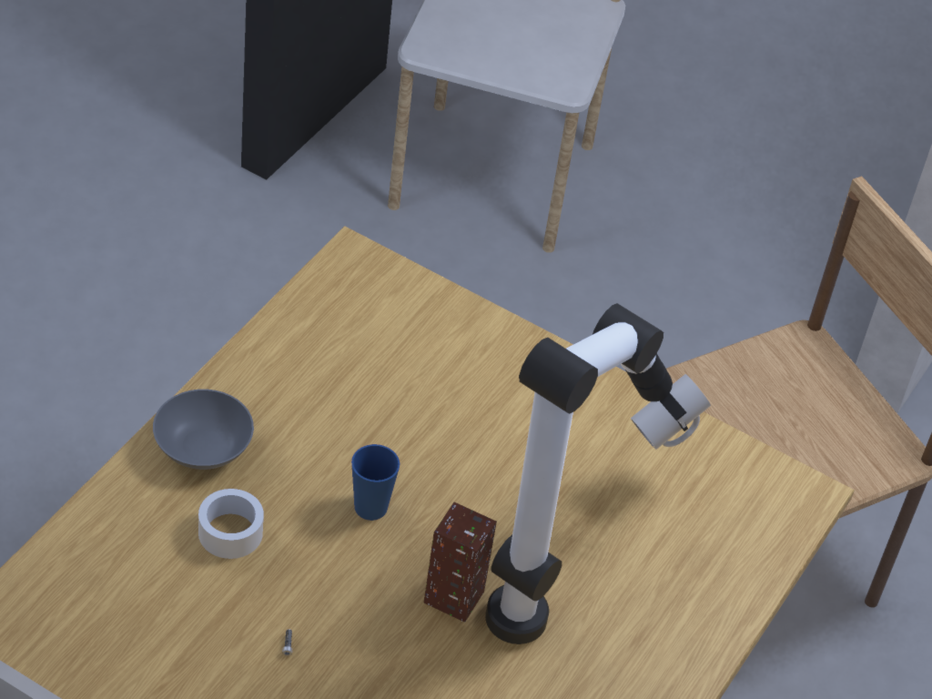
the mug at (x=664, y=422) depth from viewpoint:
3.41 m
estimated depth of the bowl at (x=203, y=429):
3.54 m
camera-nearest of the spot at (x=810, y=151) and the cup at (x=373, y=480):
the cup at (x=373, y=480)
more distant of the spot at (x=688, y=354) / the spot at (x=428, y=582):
the spot at (x=688, y=354)
